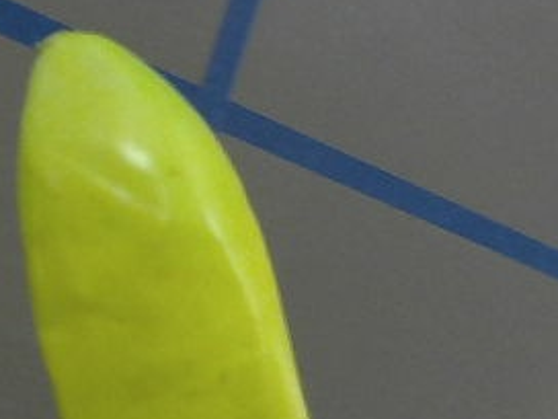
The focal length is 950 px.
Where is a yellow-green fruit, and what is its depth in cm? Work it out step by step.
Location: (167, 350)
Endpoints: (54, 389), (287, 339)
Span in pixels = √((287 - 54)² + (389 - 339)²) = 238 px
Actual span ≈ 3.7 cm
Distance = focal length · actual span / span in pixels = 950 · 3.7 / 238 = 14.8 cm
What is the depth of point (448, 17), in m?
0.324
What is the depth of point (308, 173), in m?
0.305
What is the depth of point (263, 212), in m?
0.297
